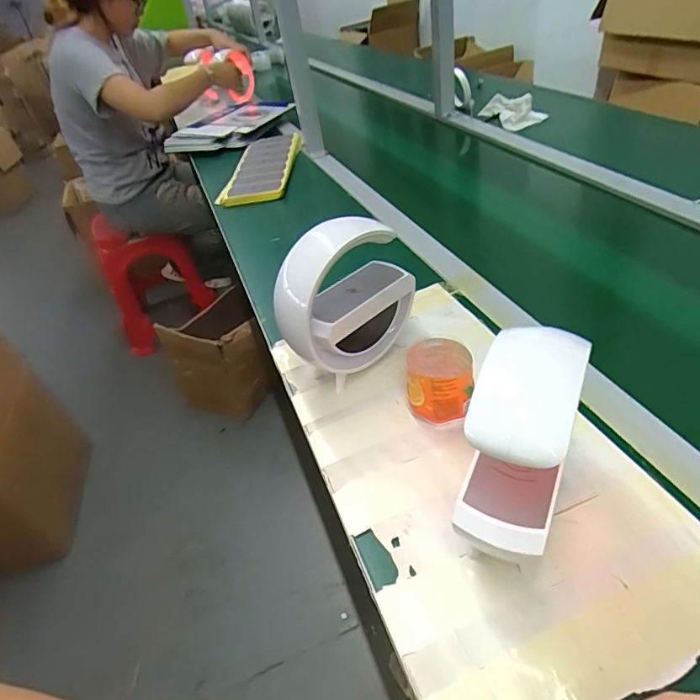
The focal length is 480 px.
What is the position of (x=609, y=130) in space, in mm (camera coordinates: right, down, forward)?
(703, -594, 1310)

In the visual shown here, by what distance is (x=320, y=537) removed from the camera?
1160 mm

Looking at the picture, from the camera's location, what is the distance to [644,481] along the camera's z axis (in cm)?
38.0

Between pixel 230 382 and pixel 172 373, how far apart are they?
10.22 inches

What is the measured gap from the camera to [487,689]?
11.65 inches

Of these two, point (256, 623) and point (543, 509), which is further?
point (256, 623)

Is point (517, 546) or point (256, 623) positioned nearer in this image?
point (517, 546)

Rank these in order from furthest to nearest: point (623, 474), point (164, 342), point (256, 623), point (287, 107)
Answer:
point (164, 342)
point (287, 107)
point (256, 623)
point (623, 474)

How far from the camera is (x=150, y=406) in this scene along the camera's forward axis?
1553 mm

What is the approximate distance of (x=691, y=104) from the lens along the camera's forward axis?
1520 millimetres

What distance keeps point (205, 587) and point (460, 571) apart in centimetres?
93.2

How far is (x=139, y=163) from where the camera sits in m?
1.534

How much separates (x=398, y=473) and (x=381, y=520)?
49 mm

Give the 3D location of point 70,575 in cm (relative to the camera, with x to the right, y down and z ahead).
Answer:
(-63.9, 51.6, 110.4)

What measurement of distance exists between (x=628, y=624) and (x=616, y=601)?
15mm

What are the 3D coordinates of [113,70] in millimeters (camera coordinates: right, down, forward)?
(-632, -746, 1290)

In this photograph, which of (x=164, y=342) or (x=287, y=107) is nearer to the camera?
(x=287, y=107)

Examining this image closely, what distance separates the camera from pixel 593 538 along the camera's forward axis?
1.171ft

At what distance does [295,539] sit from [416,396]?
85.2cm

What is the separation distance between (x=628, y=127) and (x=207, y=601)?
1600 mm

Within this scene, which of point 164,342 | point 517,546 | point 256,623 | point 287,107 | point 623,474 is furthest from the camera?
point 164,342

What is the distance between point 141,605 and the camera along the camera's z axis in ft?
3.513

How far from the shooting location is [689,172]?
138.0 cm
